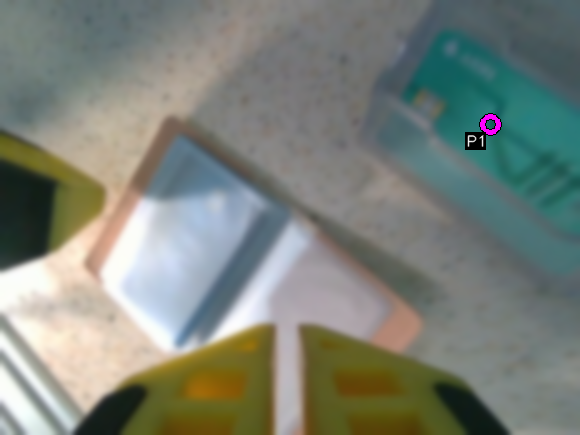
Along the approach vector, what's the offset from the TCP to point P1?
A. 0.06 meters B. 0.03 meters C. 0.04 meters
A.
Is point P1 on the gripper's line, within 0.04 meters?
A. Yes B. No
B.
